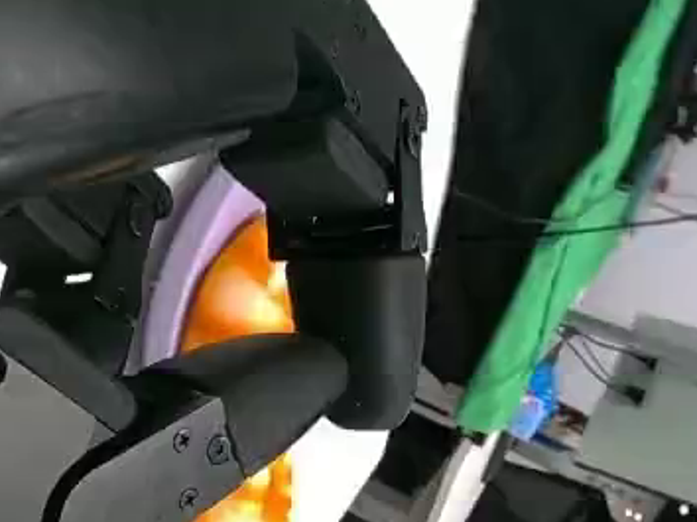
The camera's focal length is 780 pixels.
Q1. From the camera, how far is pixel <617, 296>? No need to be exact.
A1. The depth is 224 cm.

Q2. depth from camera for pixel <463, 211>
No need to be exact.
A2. The camera is 97 cm from pixel <463, 211>.

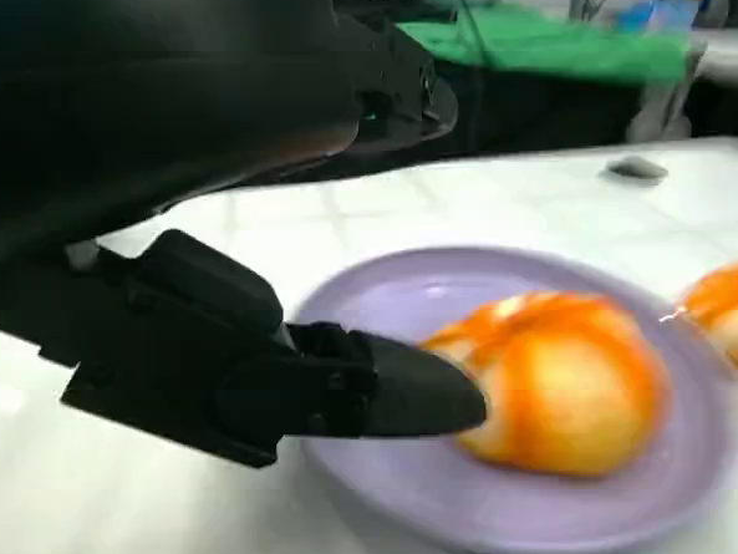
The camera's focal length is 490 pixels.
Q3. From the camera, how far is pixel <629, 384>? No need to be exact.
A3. The depth is 18 cm.

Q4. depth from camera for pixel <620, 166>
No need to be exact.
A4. The camera is 55 cm from pixel <620, 166>.

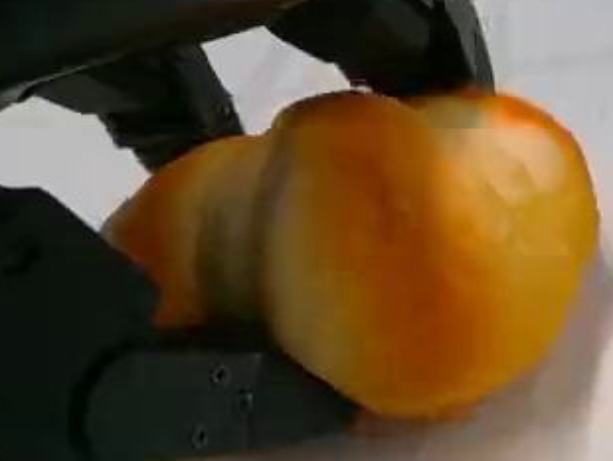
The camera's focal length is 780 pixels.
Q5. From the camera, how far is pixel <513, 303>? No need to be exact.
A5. The depth is 13 cm.

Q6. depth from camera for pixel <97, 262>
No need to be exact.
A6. The camera is 10 cm from pixel <97, 262>.

